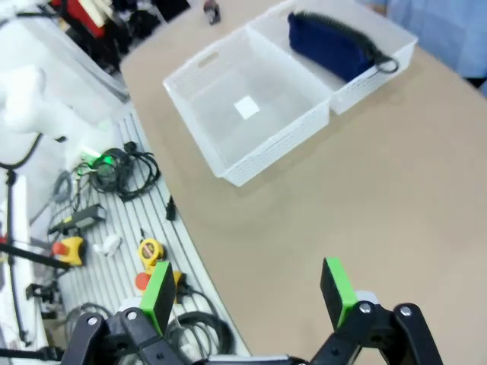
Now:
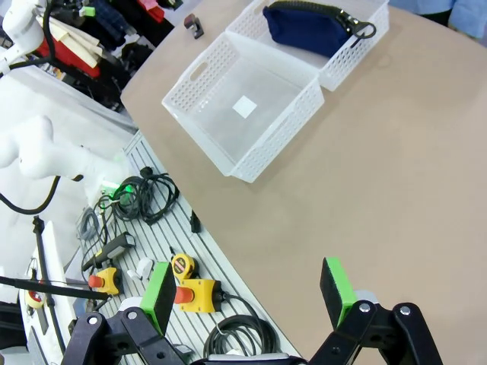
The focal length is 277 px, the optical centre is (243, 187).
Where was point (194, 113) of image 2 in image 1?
[193, 101]
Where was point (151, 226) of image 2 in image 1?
[124, 203]
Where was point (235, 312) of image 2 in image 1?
[196, 308]
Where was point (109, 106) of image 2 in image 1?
[103, 67]
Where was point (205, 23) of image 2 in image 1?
[224, 12]
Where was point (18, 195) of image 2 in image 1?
out of view
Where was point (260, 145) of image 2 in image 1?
[258, 154]
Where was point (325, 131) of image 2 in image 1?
[323, 153]
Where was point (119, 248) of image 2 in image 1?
[88, 218]
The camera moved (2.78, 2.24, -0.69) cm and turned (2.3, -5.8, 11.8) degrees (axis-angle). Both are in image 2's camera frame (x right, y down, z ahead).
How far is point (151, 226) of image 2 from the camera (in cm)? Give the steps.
Same point in image 1: (124, 203)
Lens distortion: too large to triangulate
Depth ~ 78.3 cm
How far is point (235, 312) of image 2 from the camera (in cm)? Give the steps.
Same point in image 1: (196, 308)
Lens distortion: too large to triangulate
Depth ~ 56.0 cm
